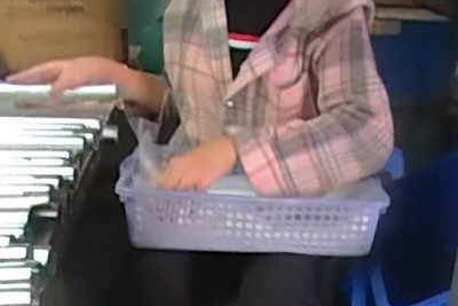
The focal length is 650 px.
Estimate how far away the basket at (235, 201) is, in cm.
95.9
